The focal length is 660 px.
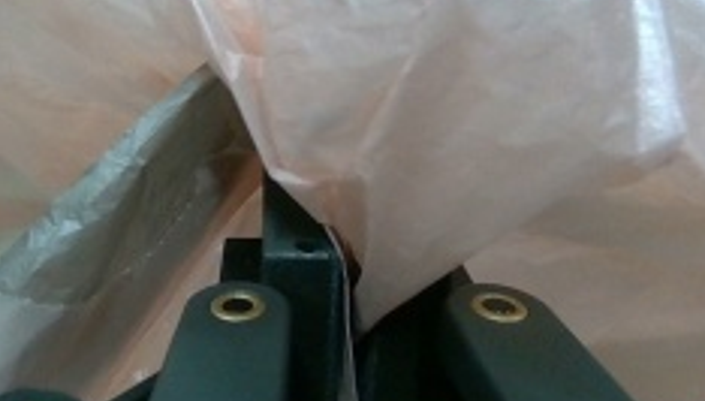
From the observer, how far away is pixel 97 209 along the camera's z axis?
91mm

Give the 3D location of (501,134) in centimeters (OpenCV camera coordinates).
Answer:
(1.7, -0.8, 7.7)

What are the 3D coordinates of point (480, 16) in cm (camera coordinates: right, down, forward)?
(1.4, -2.1, 7.6)

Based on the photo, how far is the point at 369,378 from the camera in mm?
83

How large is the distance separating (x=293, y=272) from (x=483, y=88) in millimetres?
31

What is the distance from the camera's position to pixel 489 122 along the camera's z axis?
7.7 centimetres

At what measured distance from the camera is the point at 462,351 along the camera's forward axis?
0.07 m

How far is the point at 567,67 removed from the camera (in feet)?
0.25

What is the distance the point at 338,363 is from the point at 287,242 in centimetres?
1.7

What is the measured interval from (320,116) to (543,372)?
0.125 feet

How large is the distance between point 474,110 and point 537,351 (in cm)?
2.7

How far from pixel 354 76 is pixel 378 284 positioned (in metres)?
0.03

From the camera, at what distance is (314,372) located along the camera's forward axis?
0.08 m

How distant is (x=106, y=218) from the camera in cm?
9.1

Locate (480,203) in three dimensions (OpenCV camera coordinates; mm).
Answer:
(14, 0, 78)

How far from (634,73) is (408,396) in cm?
4.5

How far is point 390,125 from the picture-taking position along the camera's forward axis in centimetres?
7.9

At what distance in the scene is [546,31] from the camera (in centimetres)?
7.6
